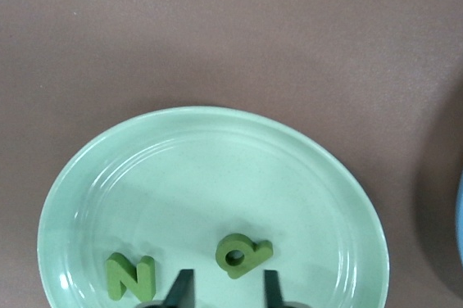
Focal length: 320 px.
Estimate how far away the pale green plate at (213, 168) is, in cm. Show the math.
Real size ≈ 18.8 cm
Edge pixels: (37, 239), (385, 239)
Size in pixels = 385 - 37 = 348 px
Distance = focal length * real size / size in pixels = 320 * 18.8 / 348 = 17.3 cm
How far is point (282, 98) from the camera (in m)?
0.171
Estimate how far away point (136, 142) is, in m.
0.169
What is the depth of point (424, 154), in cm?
17.5
